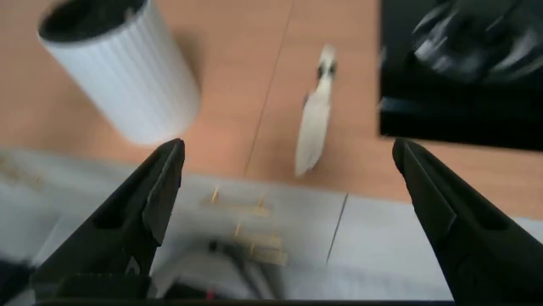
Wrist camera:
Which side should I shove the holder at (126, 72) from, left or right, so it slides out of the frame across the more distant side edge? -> left
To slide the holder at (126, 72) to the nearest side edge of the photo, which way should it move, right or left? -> left
